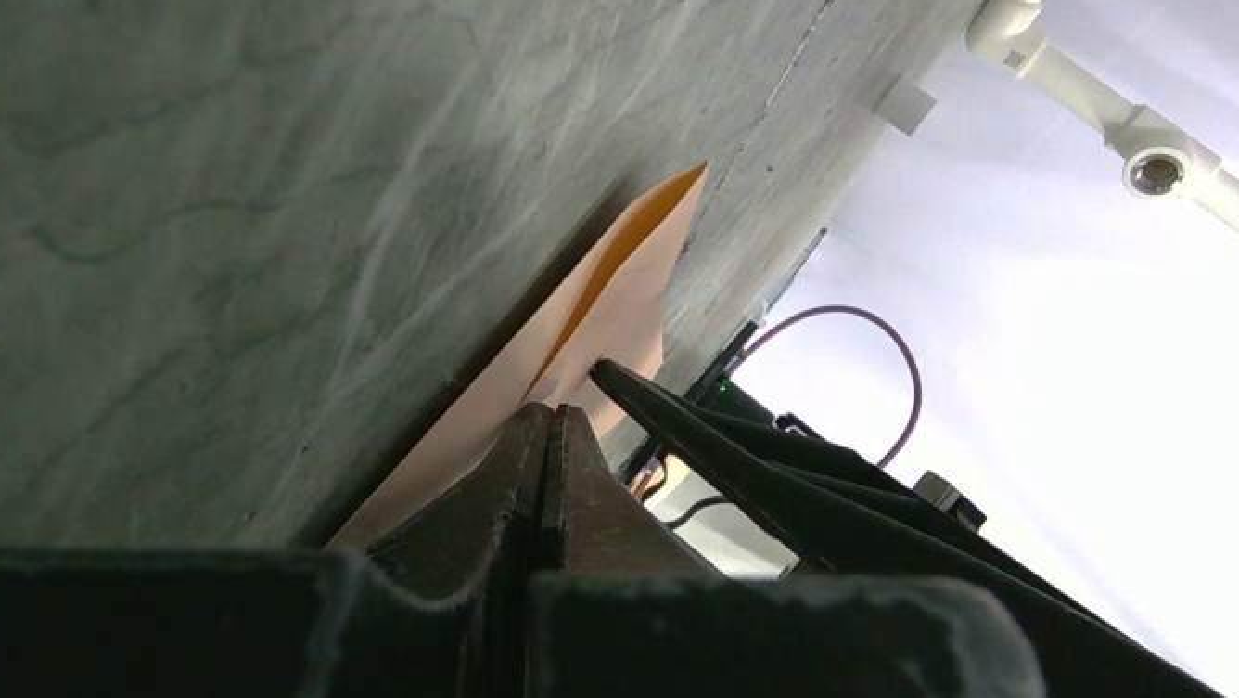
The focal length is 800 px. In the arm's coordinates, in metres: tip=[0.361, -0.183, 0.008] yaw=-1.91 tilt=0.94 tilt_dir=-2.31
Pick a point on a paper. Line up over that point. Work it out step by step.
Paper: at (622, 281)
Where the gripper would land: (546, 414)
Gap right in the picture ~ 0.020 m
Gap up in the picture ~ 0.027 m
Picture right, in the arm's axes = (cos(yaw), sin(yaw)) = (cos(-1.91), sin(-1.91)) = (-0.333, -0.943)
Picture up, in the arm's axes = (-sin(yaw), cos(yaw)) = (0.943, -0.333)
Move = gap right * picture right + gap up * picture up = 0.020 * (-0.333, -0.943) + 0.027 * (0.943, -0.333) = (0.019, -0.028) m
Target = tip + move = (0.361, -0.183) + (0.019, -0.028) = (0.380, -0.211) m
Distance to move = sqrt(0.019**2 + (-0.028)**2) = 0.034 m
Already lined up (within 0.02 m)? 0.034 >= 0.02, so no
